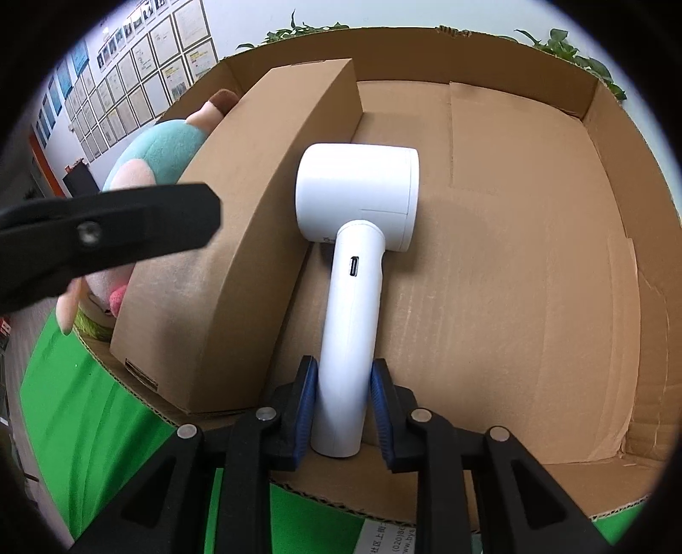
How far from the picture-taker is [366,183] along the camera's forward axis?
111 millimetres

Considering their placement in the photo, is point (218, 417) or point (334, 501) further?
point (218, 417)

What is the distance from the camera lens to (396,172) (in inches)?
4.26

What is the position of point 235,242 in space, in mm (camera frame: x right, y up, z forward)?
(-47, 23, 106)

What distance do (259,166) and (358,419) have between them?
0.131 meters

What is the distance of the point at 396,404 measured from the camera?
85 millimetres

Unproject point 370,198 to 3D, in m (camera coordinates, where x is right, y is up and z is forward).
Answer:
(0.012, 0.043, 0.112)

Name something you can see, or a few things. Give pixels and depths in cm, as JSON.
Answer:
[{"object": "dryer", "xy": [356, 256], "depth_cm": 11.6}]

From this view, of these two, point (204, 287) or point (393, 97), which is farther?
point (393, 97)

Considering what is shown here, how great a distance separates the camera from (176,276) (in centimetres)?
10.8

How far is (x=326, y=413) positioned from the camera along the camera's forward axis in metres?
0.103

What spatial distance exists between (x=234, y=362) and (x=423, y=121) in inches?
9.16

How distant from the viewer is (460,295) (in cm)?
13.7

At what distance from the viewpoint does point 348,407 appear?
0.103 metres

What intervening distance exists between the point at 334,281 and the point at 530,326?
0.371 ft

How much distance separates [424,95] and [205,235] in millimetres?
258

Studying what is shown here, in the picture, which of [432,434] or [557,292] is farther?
[557,292]

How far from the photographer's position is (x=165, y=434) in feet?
0.455
